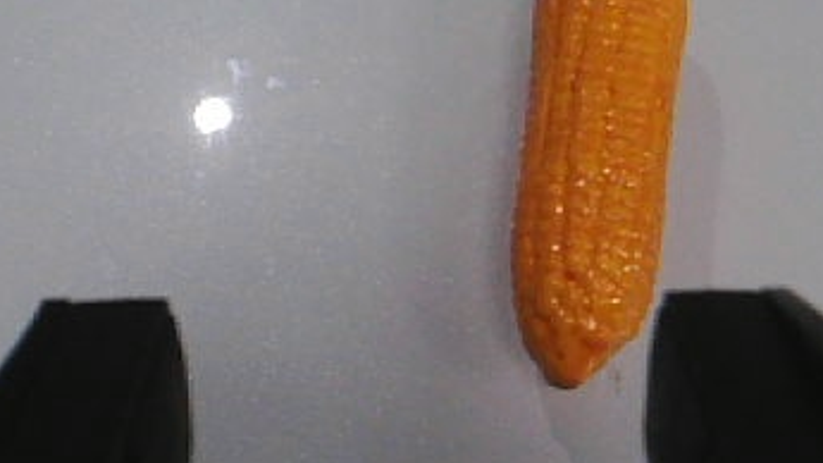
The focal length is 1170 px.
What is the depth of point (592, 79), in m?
0.32
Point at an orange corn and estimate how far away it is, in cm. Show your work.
Position in the image: (611, 8)
Endpoints: (523, 149), (668, 163)
Apparent span = sqrt((668 - 523)**2 + (163 - 149)**2) = 146 px
Actual span ~ 3.8 cm
Distance = focal length * actual span / apparent span = 1170 * 3.8 / 146 = 30.5 cm
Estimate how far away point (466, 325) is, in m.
0.33
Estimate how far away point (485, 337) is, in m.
0.32
